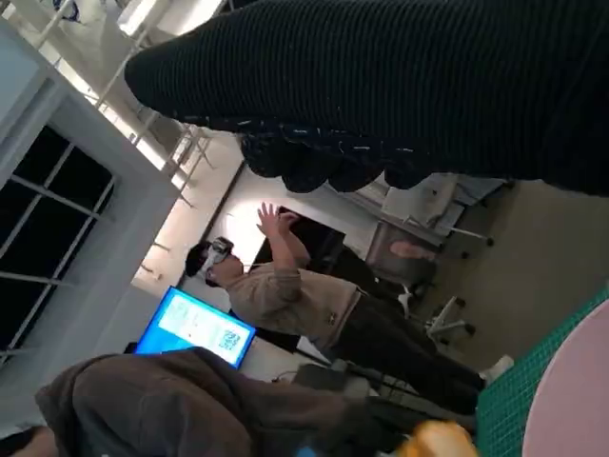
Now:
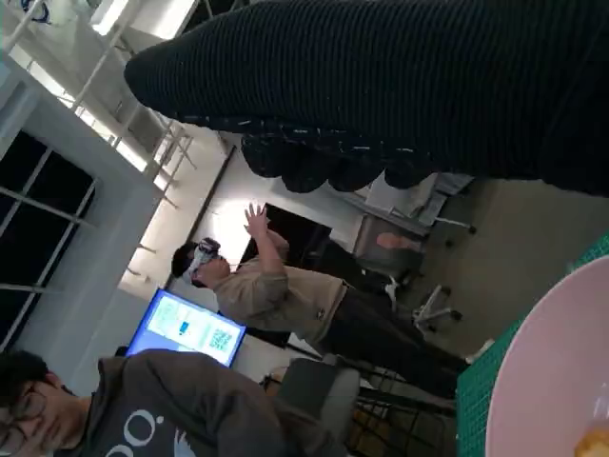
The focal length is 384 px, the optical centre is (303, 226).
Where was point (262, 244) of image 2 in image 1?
[275, 243]
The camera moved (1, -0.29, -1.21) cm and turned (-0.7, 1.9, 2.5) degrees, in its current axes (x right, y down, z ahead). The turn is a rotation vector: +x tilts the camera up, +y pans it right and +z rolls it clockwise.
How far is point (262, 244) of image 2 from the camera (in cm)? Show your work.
Match in image 1: (275, 243)
Lens distortion: small
With the camera's turn undone = (275, 243) rotated by (0.7, -1.9, -2.5) degrees = (263, 240)
Disparity in y = 240 - 244 = -4 px, too small to triangulate
Estimated depth ≈ 144.4 cm
